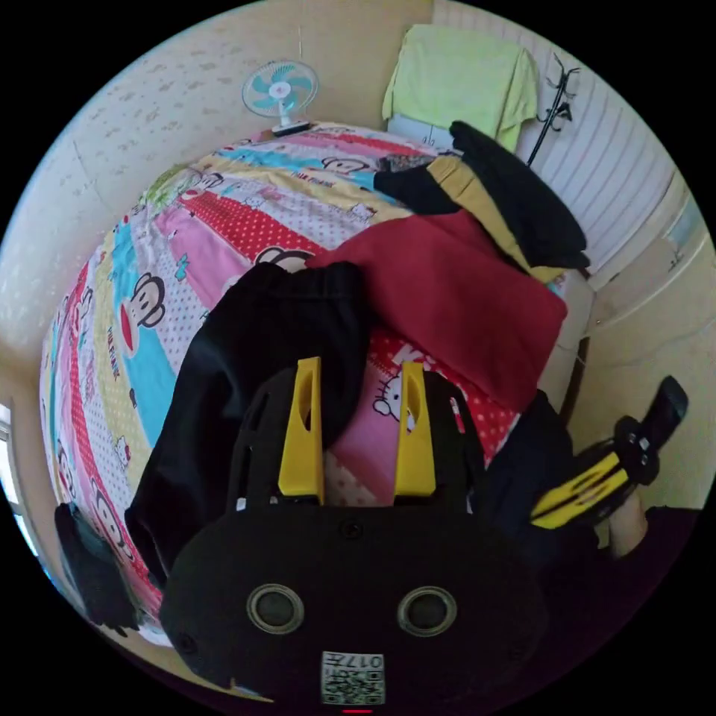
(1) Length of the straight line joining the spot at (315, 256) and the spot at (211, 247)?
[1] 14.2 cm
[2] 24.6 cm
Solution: 2
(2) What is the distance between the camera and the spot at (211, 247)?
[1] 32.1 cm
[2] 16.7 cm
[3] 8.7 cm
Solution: 1
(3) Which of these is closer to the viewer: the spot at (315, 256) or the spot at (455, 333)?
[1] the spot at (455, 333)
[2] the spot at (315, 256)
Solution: 1
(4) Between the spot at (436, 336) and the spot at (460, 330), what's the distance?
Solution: 2.8 cm
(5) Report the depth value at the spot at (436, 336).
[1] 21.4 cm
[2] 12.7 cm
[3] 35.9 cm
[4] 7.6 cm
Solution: 1
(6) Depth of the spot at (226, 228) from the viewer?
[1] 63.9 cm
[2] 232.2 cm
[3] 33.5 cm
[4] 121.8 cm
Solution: 3
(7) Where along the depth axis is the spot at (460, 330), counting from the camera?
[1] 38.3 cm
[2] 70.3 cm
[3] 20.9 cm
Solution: 3
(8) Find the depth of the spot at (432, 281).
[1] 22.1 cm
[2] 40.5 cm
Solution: 1
